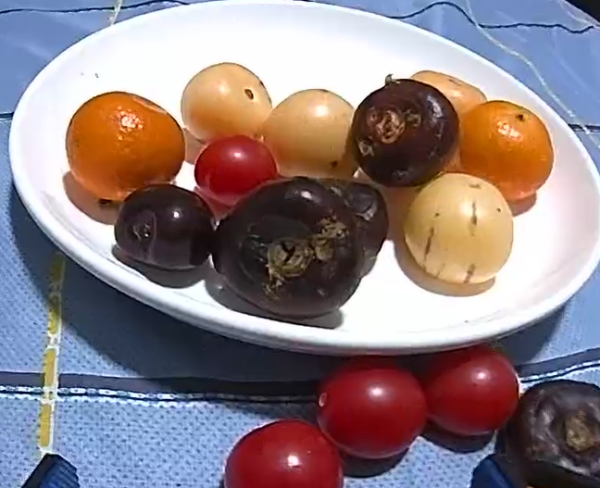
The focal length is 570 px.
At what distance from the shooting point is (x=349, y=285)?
0.554ft

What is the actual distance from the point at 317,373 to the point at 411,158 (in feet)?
0.268

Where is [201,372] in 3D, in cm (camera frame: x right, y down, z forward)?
(-3.1, 4.0, 17.2)

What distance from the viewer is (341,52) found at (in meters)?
0.324

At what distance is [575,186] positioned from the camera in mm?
238

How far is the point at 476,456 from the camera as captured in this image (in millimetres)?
165

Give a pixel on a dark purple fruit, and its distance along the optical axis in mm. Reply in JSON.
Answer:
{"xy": [567, 429], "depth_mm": 149}

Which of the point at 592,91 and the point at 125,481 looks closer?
the point at 125,481

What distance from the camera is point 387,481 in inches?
6.07

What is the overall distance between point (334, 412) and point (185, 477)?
4.6 cm

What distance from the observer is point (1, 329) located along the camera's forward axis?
6.79 inches

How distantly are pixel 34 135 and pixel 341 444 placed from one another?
164 millimetres

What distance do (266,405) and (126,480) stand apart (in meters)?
0.048

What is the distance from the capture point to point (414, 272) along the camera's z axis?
208 millimetres

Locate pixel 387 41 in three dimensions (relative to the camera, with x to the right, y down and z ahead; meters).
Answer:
(0.053, -0.122, 0.324)

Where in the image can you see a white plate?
[569, 259]

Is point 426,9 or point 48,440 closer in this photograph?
point 48,440

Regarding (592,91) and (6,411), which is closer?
(6,411)

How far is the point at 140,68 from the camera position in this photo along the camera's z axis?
0.925ft
